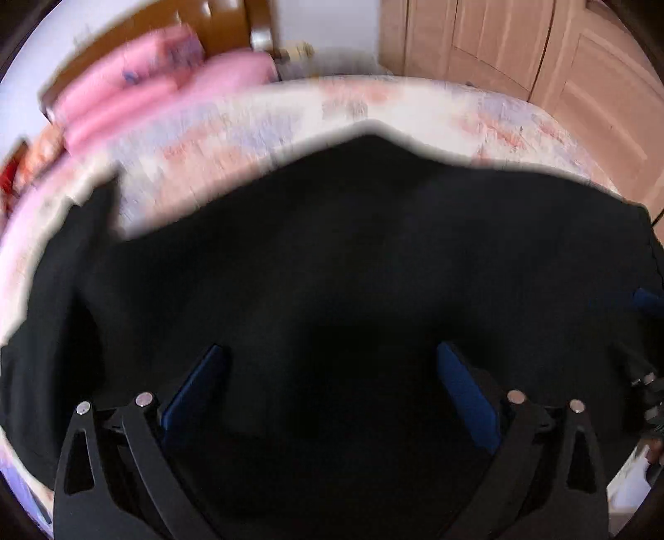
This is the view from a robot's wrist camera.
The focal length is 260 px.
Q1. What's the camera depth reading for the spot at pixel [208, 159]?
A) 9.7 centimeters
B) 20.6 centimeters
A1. B)

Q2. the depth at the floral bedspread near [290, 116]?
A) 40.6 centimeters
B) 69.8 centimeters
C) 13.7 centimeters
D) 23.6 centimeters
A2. D)

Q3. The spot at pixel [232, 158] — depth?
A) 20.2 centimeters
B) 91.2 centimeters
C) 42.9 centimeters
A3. A)

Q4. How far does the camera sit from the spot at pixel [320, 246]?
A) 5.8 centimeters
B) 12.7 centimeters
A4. B)

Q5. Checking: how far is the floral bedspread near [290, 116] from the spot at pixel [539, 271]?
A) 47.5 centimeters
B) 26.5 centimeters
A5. B)

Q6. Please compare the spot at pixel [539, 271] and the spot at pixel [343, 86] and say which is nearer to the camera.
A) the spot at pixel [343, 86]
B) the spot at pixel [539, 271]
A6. B)

